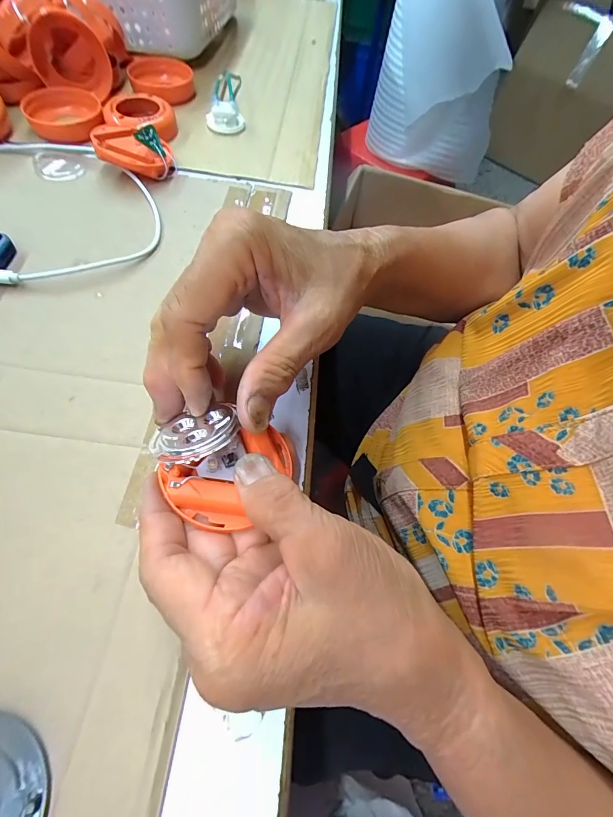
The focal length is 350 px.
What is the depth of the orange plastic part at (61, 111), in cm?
33.7
